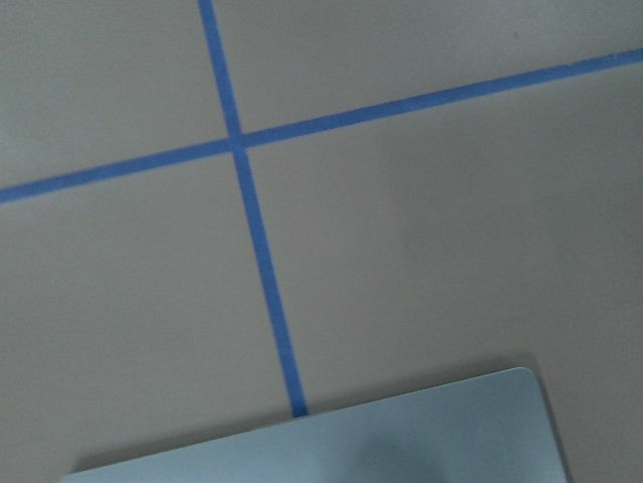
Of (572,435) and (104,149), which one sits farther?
(104,149)

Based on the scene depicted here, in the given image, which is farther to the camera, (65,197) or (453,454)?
(65,197)

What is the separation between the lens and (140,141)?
12.55 inches

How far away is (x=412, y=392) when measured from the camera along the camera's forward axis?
11.45 inches

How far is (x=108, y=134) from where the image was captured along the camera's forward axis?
31.9 cm

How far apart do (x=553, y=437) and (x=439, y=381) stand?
2.90 inches

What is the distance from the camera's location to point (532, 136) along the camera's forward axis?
1.035ft

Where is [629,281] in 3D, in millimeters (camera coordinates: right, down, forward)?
(201, 25, 303)

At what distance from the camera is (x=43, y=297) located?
0.31 m

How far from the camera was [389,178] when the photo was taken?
0.31 m

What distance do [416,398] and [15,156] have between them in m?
0.31

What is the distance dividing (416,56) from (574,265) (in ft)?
0.58

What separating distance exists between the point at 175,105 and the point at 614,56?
0.30 metres

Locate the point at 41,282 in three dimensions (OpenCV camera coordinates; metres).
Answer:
(-0.186, 0.026, 0.309)

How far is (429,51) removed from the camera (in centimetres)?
32.3

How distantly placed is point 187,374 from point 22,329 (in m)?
0.11

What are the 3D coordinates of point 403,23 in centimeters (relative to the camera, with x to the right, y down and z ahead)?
(5.7, -15.3, 32.5)

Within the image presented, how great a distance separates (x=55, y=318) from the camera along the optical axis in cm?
30.6

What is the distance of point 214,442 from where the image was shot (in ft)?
0.95

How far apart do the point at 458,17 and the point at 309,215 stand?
174 mm
